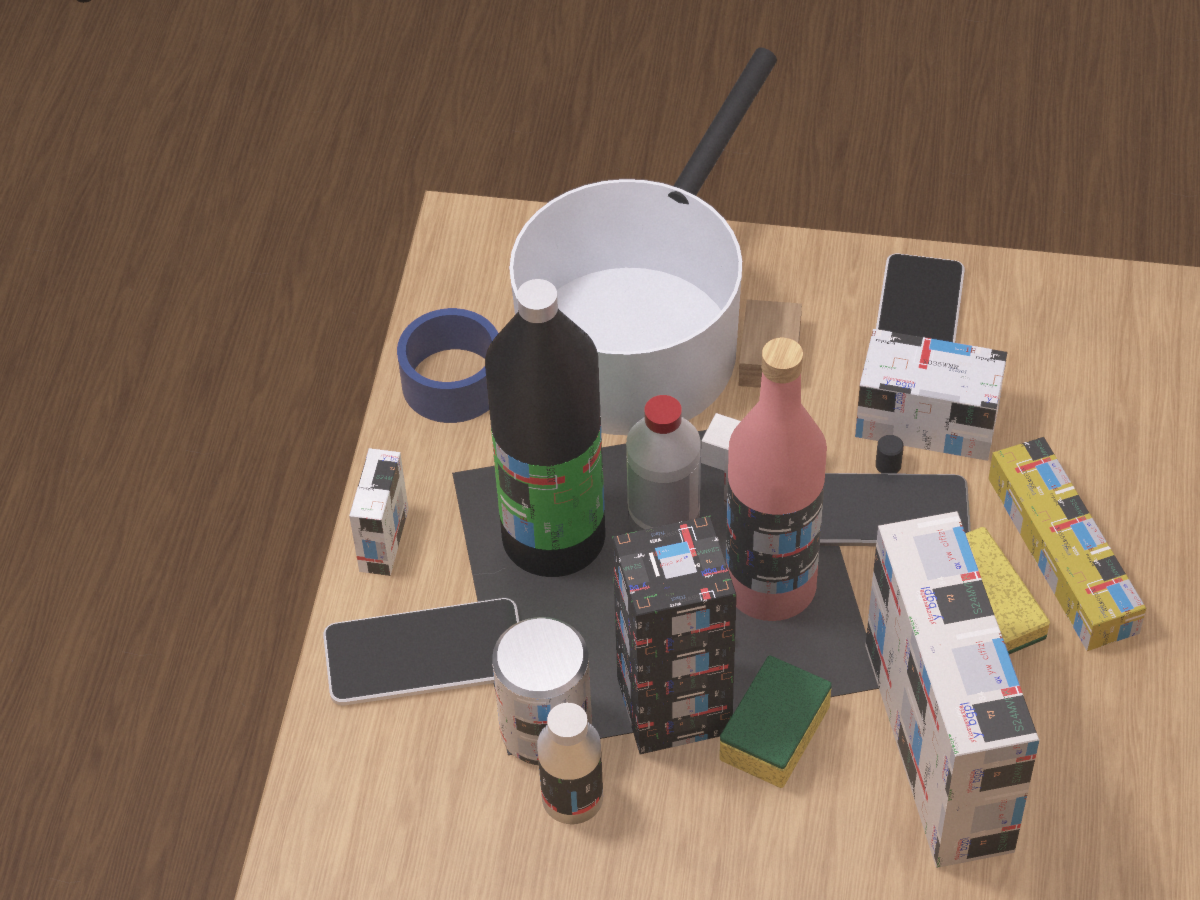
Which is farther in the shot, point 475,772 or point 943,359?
point 943,359

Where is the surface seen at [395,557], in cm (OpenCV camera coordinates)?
(-17.2, 9.1, 213.1)

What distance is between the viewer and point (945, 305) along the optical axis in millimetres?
2273

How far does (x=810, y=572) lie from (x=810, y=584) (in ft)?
0.064

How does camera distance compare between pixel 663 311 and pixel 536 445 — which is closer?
pixel 536 445

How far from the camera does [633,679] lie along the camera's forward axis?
76.52 inches

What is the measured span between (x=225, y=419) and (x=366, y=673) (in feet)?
3.932

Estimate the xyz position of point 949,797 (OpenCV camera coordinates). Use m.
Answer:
(0.256, 0.255, 1.853)

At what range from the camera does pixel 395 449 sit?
220.0 cm

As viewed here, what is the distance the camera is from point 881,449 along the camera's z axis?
214.8cm

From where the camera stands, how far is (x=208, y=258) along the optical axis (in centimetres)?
335.9

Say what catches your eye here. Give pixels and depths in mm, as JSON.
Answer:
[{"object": "bottle", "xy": [663, 466], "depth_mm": 2048}]

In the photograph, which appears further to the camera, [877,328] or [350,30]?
[350,30]

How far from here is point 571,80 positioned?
354.5 cm

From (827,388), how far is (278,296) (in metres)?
1.261

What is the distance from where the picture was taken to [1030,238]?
334.4cm

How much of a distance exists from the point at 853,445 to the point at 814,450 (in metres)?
0.263

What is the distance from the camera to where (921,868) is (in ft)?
6.371
